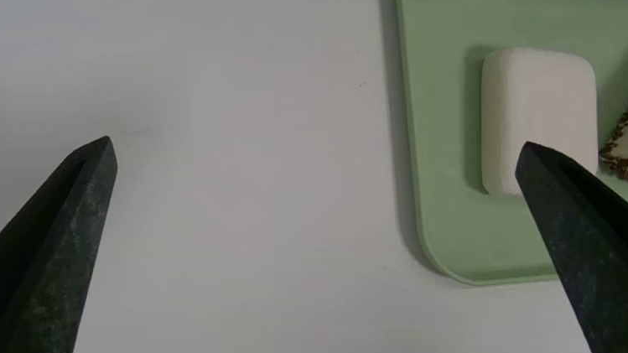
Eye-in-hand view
I'd like the distance from the camera to the spot at (152, 287). Tell me briefly.
About 27.2 centimeters.
I'd like the distance from the camera to the spot at (106, 298). Tell me briefly.
About 26.6 centimeters.
I'd like the distance from the camera to the spot at (284, 97). Tell me briefly.
About 30.3 centimeters.
